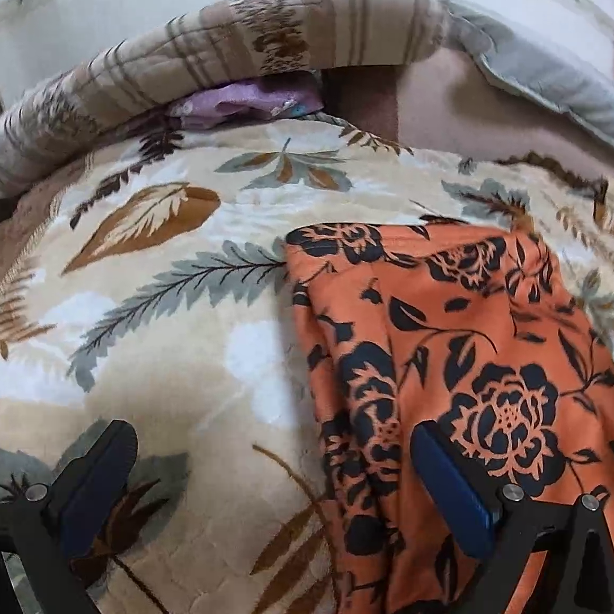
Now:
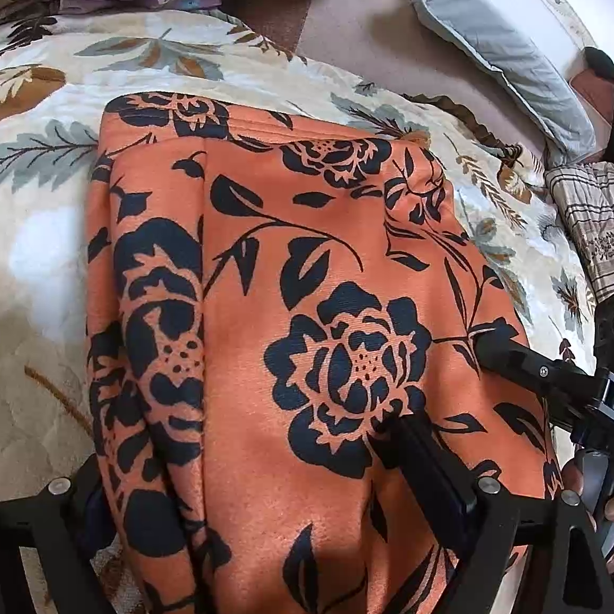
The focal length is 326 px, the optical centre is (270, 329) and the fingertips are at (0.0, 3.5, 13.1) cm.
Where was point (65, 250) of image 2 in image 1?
[273, 355]
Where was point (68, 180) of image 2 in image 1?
[259, 297]
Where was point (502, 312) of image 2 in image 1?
[608, 364]
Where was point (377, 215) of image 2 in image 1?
[504, 306]
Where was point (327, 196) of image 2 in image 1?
[466, 300]
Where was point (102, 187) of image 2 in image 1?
[304, 310]
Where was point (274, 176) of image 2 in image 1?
[426, 289]
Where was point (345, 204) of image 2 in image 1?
[479, 304]
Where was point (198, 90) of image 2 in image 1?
[339, 206]
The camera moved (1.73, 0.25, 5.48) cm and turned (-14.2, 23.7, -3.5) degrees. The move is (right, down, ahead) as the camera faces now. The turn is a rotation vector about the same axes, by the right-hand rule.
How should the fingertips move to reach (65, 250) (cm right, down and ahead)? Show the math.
Match in image 1: (273, 355)
Lens distortion: too large to triangulate
Depth ≈ 12.7 cm
Right of the camera ≈ -9.6 cm
Down from the camera ≈ -3.7 cm
From the fingertips = (right, down, depth) - fingertips = (-9.6, -3.7, 12.7) - (0.0, 3.5, 13.1) = (-9.6, -7.2, -0.4) cm
Would closing now pinch that exact spot? no
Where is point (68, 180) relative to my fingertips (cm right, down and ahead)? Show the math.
Match in image 1: (259, 297)
Lens distortion: too large to triangulate
Depth ≈ 14.0 cm
Right of the camera ≈ -11.2 cm
Down from the camera ≈ -8.2 cm
From the fingertips = (right, down, depth) - fingertips = (-11.2, -8.2, 14.0) - (0.0, 3.5, 13.1) = (-11.2, -11.7, 0.9) cm
Would closing now pinch that exact spot? no
